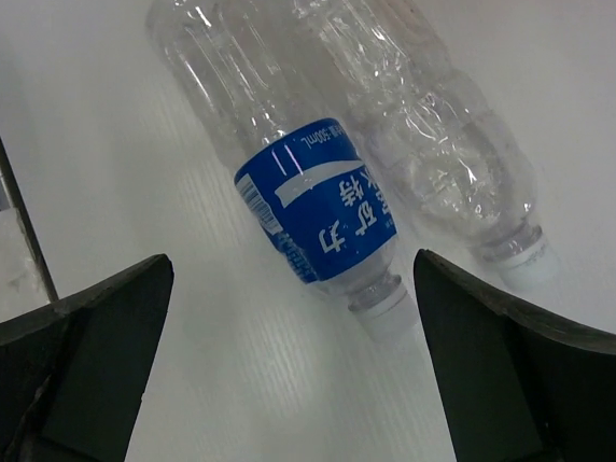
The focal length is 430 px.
### For the white cap near x=535, y=265 to come late in a sideways sweep across the picture, which side should the sweep start on, right or left?
Left

### If I draw an arrow from the white cap near x=535, y=265 to the gripper, does it point right or left?
Left

